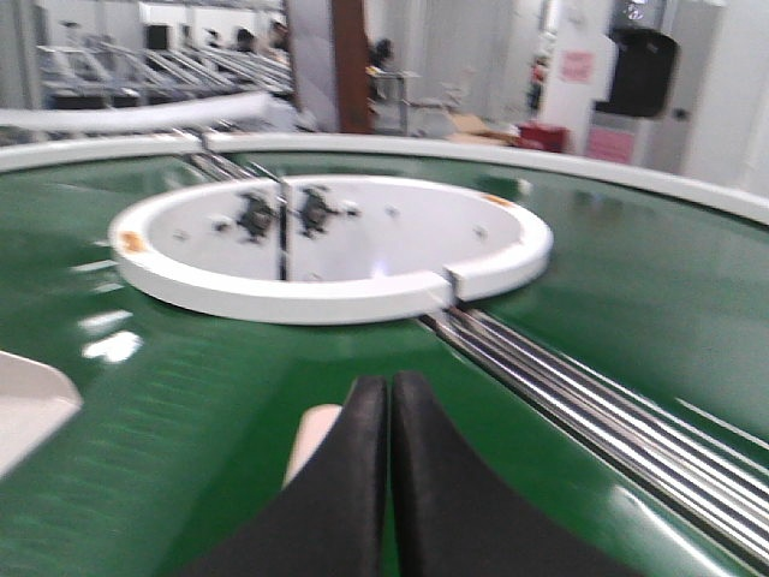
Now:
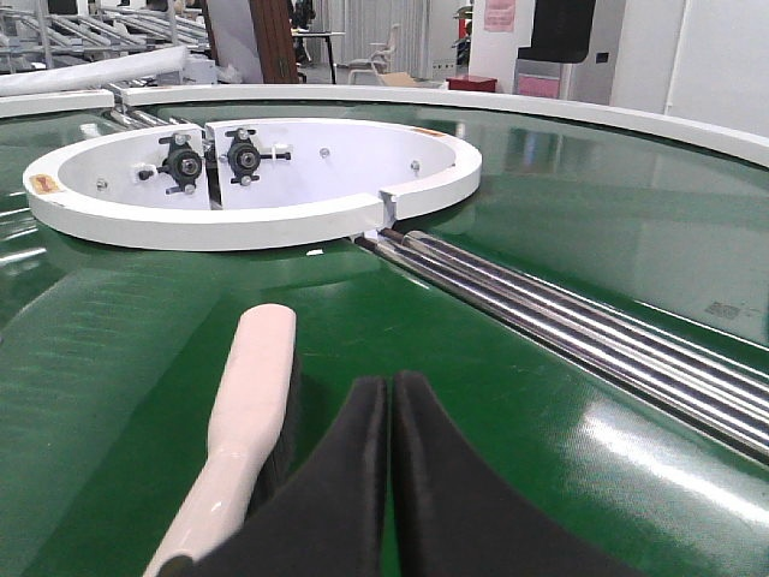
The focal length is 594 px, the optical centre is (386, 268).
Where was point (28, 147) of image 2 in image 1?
[115, 192]
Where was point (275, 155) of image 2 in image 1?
[344, 212]
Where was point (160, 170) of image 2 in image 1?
[235, 222]
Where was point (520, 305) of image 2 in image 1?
[584, 413]
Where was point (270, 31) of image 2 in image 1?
[349, 81]
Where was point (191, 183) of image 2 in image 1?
[263, 235]
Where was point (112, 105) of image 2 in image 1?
[197, 150]
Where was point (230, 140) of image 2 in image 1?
[303, 195]
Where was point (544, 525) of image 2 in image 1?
on the gripper
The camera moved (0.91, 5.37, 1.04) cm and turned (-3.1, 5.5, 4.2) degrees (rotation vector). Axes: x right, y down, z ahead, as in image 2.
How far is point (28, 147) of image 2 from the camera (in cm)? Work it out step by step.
Same point in image 1: (115, 192)
Lens distortion: small
With the camera's turn undone = (115, 192) rotated by (3.1, -5.5, -4.2) degrees = (34, 178)
Parallax in y = 178 − 147 = 31 px
Pixels from centre = 178 − 268 = -90 px
Depth = (focal length × move down − pixels from centre × move ahead) ÷ parallax = (594 × 5.37 − (-90) × 1.04) ÷ 31 = (3189.78 − (-93.6)) ÷ 31 = 3283.38 ÷ 31 = 105.9 cm
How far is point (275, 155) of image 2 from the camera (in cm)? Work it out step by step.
Same point in image 1: (344, 212)
Lens distortion: small
With the camera's turn undone = (344, 212) rotated by (3.1, -5.5, -4.2) degrees = (280, 184)
Parallax in y = 184 − 155 = 29 px
Pixels from centre = 184 − 268 = -84 px
Depth = (focal length × move down − pixels from centre × move ahead) ÷ parallax = (594 × 5.37 − (-84) × 1.04) ÷ 29 = (3189.78 − (-87.36)) ÷ 29 = 3277.14 ÷ 29 = 113.0 cm
